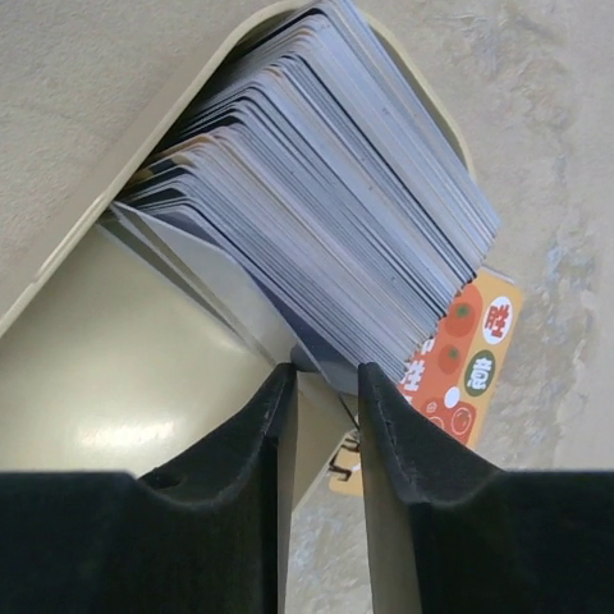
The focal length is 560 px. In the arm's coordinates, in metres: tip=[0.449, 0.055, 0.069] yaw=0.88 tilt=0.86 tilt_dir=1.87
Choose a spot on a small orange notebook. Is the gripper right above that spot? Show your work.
Small orange notebook: at (452, 371)
Going straight down, the gripper lands at: (321, 370)
Error right in the image ~ 0.090 m
Error up in the image ~ -0.027 m
Image right, in the arm's axes = (cos(yaw), sin(yaw)) = (cos(0.88), sin(0.88)) = (0.637, 0.771)
Image up, in the arm's axes = (-sin(yaw), cos(yaw)) = (-0.771, 0.637)
Move = error right * image right + error up * image up = 0.090 * (0.637, 0.771) + (-0.027) * (-0.771, 0.637) = (0.078, 0.052) m
Target = tip + move = (0.449, 0.055) + (0.078, 0.052) = (0.527, 0.107) m
Length of the move = sqrt(0.078**2 + 0.052**2) = 0.094 m
Lined up (within 0.02 m)? 0.094 >= 0.02, so no
